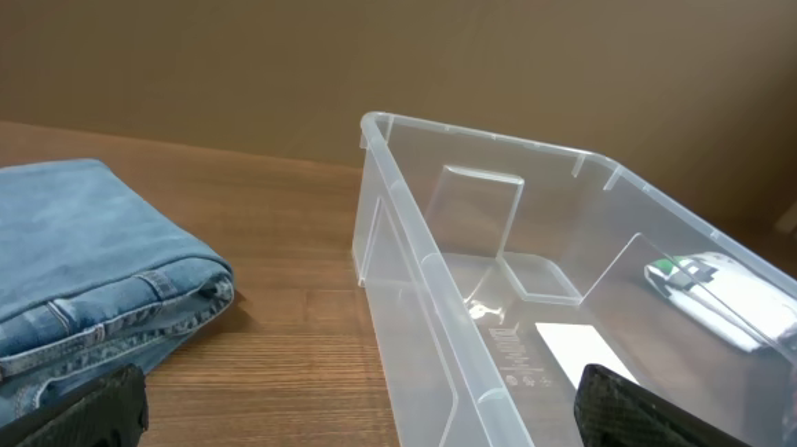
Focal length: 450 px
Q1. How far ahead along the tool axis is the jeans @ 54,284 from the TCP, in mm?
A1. 152 millimetres

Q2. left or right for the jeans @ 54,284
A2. left

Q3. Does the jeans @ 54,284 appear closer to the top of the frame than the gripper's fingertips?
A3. yes

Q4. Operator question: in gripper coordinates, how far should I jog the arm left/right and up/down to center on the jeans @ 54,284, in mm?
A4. 186 millimetres to the left / 74 millimetres down

